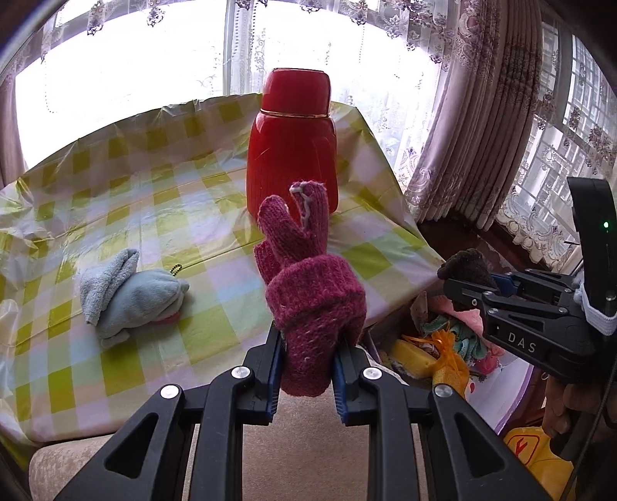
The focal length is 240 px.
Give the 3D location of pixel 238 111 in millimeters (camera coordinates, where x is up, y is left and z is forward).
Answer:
(412, 173, 520)

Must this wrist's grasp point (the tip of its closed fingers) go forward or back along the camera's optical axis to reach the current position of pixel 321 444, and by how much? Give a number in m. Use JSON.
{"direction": "forward", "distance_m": 0.034}

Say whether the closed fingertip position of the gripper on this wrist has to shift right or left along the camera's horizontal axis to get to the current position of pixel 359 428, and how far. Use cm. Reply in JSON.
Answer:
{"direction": "right", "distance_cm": 5.0}

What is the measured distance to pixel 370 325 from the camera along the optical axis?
0.901 ft

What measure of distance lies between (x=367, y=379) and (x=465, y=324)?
35.7 centimetres

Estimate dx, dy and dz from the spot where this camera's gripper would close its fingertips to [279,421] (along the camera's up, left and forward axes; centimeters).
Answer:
(-10.1, 2.1, 4.6)

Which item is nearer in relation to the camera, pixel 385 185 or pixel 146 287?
pixel 146 287

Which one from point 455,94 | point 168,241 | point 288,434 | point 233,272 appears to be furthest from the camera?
point 455,94

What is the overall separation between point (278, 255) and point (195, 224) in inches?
11.84

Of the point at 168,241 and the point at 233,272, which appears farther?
the point at 168,241

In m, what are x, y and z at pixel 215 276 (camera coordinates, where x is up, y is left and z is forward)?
(-0.013, 0.110, 0.282)

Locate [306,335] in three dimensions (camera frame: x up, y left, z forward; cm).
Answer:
(-2.7, -0.1, 9.1)

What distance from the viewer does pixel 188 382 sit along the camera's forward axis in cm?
19.0

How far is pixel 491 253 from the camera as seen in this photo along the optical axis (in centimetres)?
155.3

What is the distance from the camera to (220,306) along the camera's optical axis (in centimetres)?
25.3

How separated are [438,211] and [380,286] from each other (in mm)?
1332

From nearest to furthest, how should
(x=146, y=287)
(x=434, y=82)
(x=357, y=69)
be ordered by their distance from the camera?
(x=146, y=287), (x=357, y=69), (x=434, y=82)

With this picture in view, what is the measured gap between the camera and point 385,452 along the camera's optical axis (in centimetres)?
4.3

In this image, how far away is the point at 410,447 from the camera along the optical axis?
0.044 meters

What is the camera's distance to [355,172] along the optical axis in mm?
422

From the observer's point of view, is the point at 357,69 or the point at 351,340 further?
the point at 357,69

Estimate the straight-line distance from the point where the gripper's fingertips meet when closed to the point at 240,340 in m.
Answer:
0.125

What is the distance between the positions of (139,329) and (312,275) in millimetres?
238

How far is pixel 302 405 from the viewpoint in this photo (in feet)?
0.620

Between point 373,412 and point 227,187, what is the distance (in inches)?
18.09

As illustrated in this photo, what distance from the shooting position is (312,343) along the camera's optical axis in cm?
9.1

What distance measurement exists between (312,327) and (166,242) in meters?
0.315
